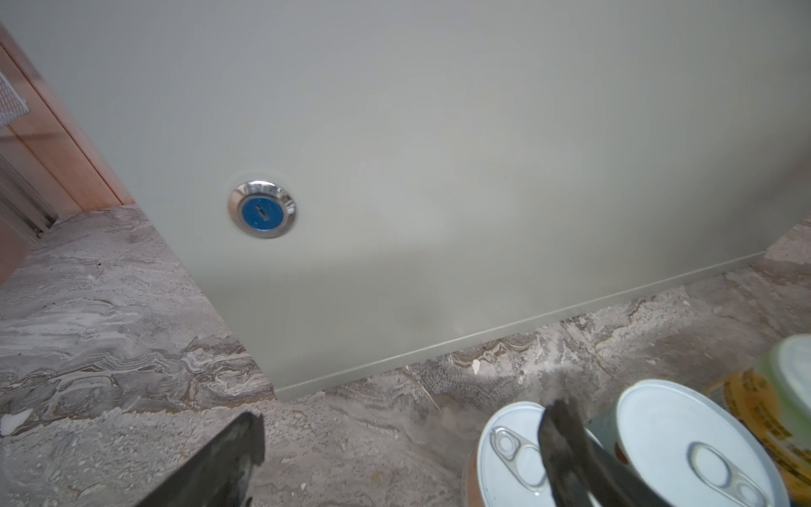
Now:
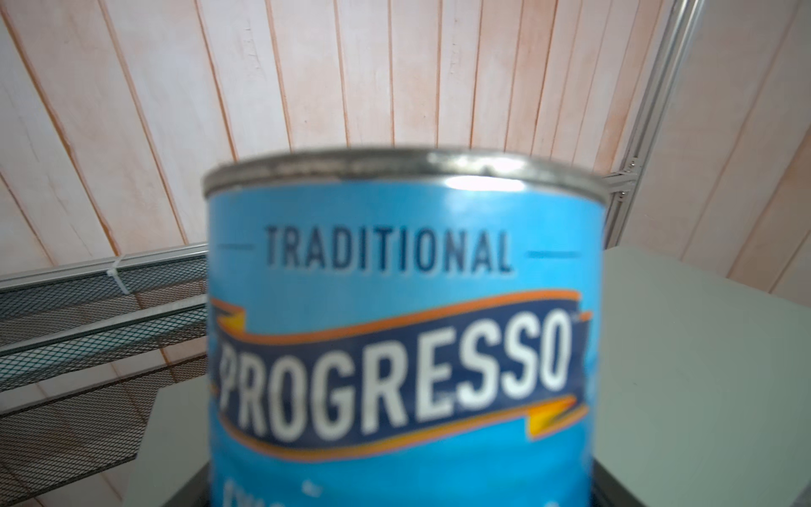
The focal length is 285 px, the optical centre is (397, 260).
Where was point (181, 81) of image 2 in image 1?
out of view
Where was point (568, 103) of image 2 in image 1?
out of view
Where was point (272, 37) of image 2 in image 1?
out of view
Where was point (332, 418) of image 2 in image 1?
moved
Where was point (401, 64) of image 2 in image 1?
out of view
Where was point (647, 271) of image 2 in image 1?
out of view
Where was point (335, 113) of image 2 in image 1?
out of view
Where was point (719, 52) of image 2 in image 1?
out of view
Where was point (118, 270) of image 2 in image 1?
out of view
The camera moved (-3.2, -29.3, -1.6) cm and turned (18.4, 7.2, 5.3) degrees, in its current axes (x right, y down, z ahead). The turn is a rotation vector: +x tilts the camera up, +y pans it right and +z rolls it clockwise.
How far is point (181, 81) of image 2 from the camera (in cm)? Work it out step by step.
In image 1: out of view, so can't triangulate
Estimated depth ~ 28.7 cm
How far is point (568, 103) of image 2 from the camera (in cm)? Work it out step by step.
In image 1: out of view, so can't triangulate
Estimated depth ~ 51.2 cm
